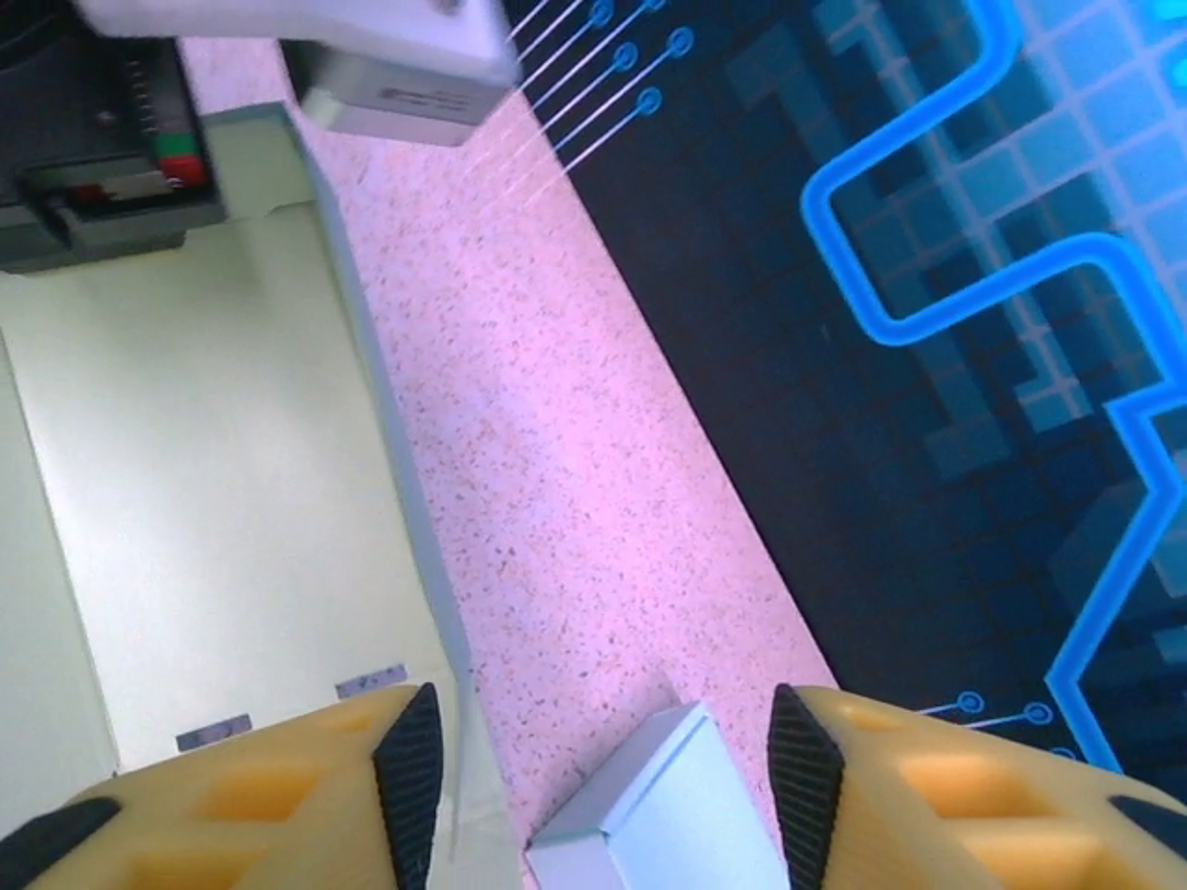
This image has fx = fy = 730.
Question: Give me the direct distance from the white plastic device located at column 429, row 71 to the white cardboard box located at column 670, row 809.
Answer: Roughly 29.3 cm.

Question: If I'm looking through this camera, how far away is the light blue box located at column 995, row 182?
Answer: Roughly 44.1 cm.

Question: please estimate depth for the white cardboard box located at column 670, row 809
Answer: Roughly 31.1 cm.

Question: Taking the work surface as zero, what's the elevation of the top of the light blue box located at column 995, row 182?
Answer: Roughly 25.9 cm.

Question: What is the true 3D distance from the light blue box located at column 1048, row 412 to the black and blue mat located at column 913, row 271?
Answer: Roughly 12.4 cm.

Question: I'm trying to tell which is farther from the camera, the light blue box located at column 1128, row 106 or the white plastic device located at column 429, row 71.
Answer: The light blue box.

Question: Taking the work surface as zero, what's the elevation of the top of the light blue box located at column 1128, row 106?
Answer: Roughly 33.1 cm.

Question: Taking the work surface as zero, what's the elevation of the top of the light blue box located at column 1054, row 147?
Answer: Roughly 29.4 cm.

